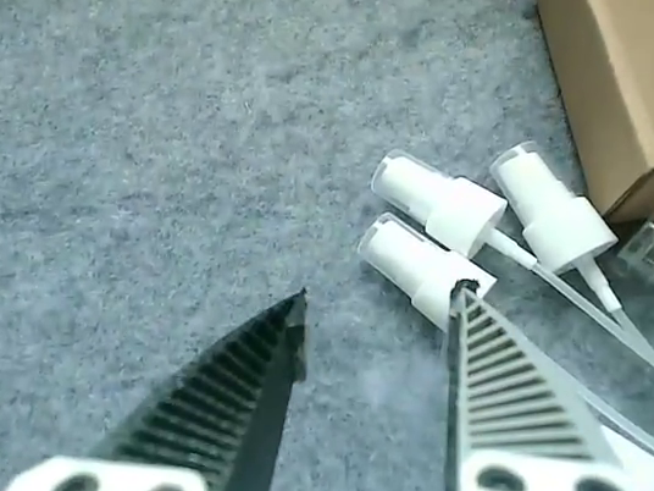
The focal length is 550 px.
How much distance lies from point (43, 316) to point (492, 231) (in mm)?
160

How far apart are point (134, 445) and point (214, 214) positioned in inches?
4.92

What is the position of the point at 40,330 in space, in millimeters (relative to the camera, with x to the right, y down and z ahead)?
(-103, 31, 200)

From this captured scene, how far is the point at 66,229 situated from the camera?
21.0 centimetres

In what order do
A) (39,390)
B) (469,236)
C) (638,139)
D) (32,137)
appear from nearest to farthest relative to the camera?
1. (638,139)
2. (469,236)
3. (39,390)
4. (32,137)

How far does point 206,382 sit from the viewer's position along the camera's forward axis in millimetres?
103

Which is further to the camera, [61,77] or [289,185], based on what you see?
[61,77]

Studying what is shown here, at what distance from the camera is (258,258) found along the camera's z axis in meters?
0.196

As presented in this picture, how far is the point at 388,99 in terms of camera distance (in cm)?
20.8

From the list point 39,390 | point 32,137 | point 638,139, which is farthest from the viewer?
point 32,137

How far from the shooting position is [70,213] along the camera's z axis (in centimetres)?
21.2

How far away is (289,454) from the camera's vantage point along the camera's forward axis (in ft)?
0.578

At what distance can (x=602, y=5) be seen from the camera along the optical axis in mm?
163

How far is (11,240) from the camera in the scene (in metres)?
0.212

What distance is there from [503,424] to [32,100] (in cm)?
22.6

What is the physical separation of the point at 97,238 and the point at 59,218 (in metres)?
0.019

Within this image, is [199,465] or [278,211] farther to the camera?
[278,211]

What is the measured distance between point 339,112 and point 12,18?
15.9cm

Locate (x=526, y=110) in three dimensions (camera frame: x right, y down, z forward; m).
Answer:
(0.072, -0.049, 0.199)

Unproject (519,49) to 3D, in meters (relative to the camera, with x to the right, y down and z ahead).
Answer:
(0.072, -0.074, 0.206)

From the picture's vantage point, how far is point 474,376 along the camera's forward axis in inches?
4.01

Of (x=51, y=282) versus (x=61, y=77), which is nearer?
(x=51, y=282)

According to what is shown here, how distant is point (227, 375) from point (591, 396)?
0.119 meters
